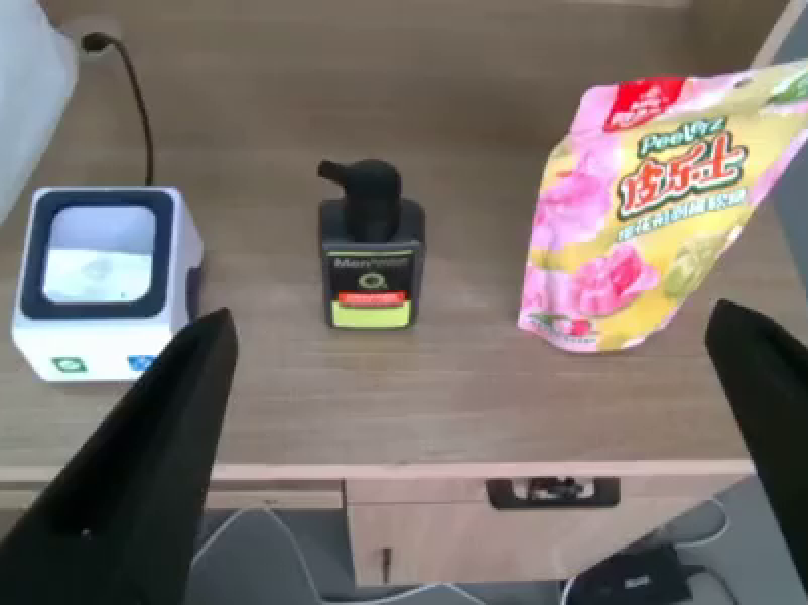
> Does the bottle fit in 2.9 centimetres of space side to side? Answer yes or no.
No.
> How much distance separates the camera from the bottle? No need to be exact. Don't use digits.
Thirty-eight centimetres.
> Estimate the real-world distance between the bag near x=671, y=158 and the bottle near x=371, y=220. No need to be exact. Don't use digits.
Eighteen centimetres.
